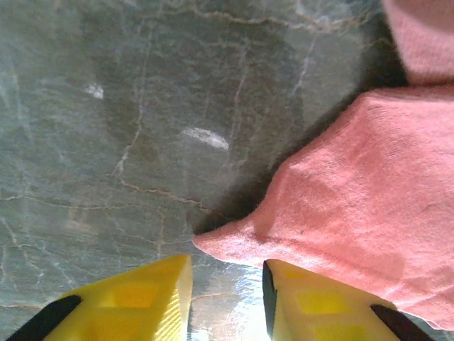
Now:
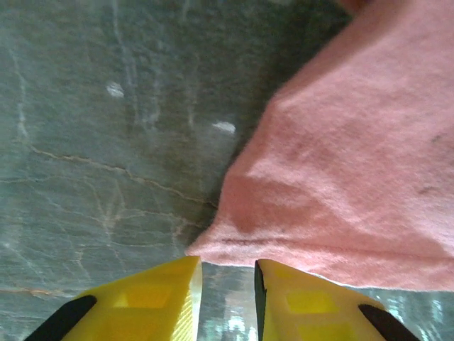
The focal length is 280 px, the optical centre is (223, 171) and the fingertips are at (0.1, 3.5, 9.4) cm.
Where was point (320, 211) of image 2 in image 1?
[339, 218]
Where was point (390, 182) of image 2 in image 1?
[405, 199]
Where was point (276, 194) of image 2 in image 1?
[313, 194]
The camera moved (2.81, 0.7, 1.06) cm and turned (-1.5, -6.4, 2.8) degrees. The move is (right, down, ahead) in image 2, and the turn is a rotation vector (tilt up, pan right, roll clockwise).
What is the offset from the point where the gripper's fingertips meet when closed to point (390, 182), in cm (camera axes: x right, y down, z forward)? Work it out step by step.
In image 1: (405, 199)
Lens distortion: small
Corrected for the turn = (405, 199) rotated by (1.5, 6.4, -2.8) degrees = (454, 183)
Disparity in x = 454 - 390 = 64 px
Pixels from centre = 454 - 223 = 231 px
Depth = (focal length × move right - pixels from centre × move ahead) / disparity = (280 × 2.81 - 231 × 1.06) / 64 = (786.8 - 244.86) / 64 = 541.94 / 64 = 8.5 cm
Right of the camera = (x - centre x) × depth / focal length = (390 - 223) × 8.5 / 280 = 5.1 cm
Down from the camera = (y - centre y) × depth / focal length = (182 - 171) × 8.5 / 280 = 0.3 cm
From the fingertips = (right, down, depth) - fingertips = (5.1, 0.3, 8.5) - (0.1, 3.5, 9.4) = (5.0, -3.2, -0.9) cm
Would the fingertips close on that exact spot? no
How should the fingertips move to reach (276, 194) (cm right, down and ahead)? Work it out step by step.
In image 1: (313, 194)
Lens distortion: small
Corrected for the turn = (313, 194) rotated by (1.5, 6.4, -2.8) degrees = (350, 182)
Disparity in x = 350 - 276 = 74 px
Pixels from centre = 350 - 223 = 127 px
Depth = (focal length × move right - pixels from centre × move ahead) / disparity = (280 × 2.81 - 127 × 1.06) / 74 = (786.8 - 134.62) / 74 = 652.18 / 74 = 8.8 cm
Right of the camera = (x - centre x) × depth / focal length = (276 - 223) × 8.8 / 280 = 1.7 cm
Down from the camera = (y - centre y) × depth / focal length = (194 - 171) × 8.8 / 280 = 0.7 cm
From the fingertips = (right, down, depth) - fingertips = (1.7, 0.7, 8.8) - (0.1, 3.5, 9.4) = (1.6, -2.8, -0.6) cm
Would the fingertips close on that exact spot? no
